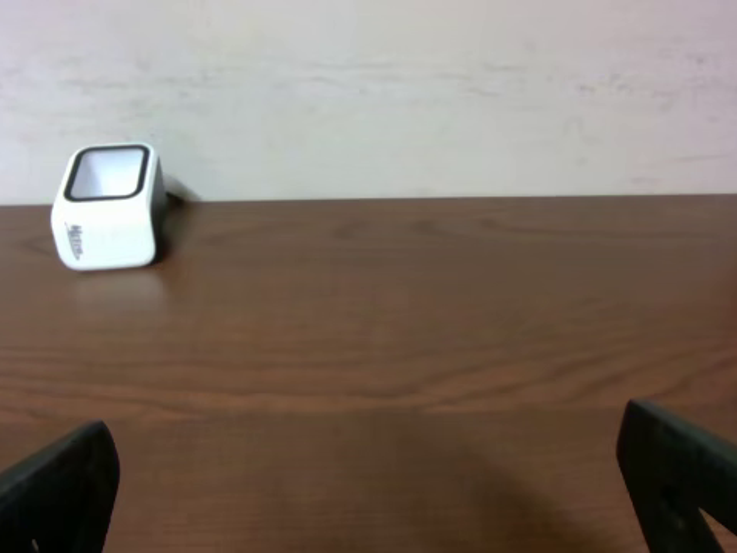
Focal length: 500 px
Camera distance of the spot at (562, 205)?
About 0.604 metres.
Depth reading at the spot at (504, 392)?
About 0.337 metres.
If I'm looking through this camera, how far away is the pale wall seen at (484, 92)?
About 0.559 metres.
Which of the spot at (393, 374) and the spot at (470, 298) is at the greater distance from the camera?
The spot at (470, 298).
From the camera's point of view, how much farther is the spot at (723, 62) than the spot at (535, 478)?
About 0.276 metres.
